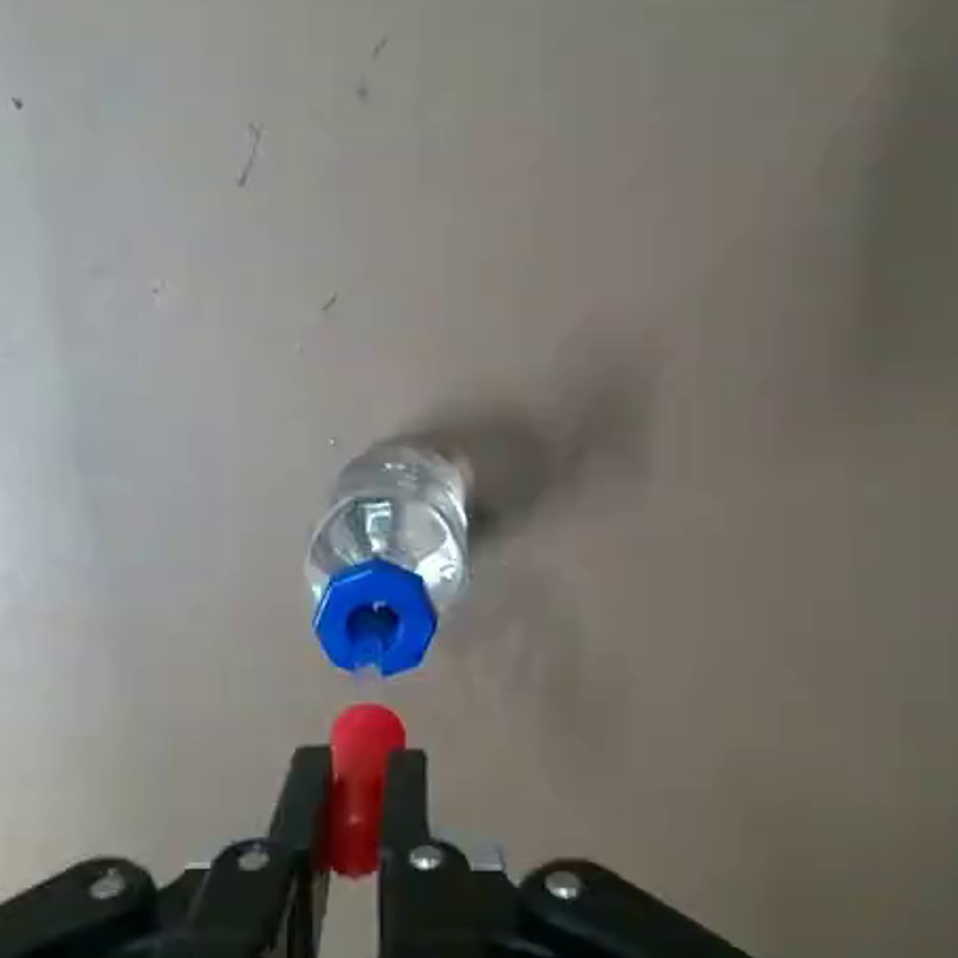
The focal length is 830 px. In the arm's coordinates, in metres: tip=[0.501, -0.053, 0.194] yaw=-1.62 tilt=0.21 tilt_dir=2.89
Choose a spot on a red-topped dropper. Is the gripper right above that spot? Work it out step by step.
Red-topped dropper: pixel (366, 731)
Going straight down, the gripper lands at: (393, 592)
Gap right in the image ~ 0.001 m
Gap up in the image ~ 0.007 m (measured parallel to the ground, though from here the point appears below the landing spot)
Image right, in the arm's axes = (cos(yaw), sin(yaw)) = (cos(-1.62), sin(-1.62)) = (-0.049, -0.999)
Image up, in the arm's axes = (-sin(yaw), cos(yaw)) = (0.999, -0.049)
Move = gap right * image right + gap up * image up = 0.001 * (-0.049, -0.999) + 0.007 * (0.999, -0.049) = (0.007, -0.001) m
Goal = tip + move = (0.501, -0.053) + (0.007, -0.001) = (0.508, -0.054) m
Length of the move = sqrt(0.007**2 + (-0.001)**2) = 0.007 m
Lined up (within 0.02 m)? 0.007 < 0.02, so yes
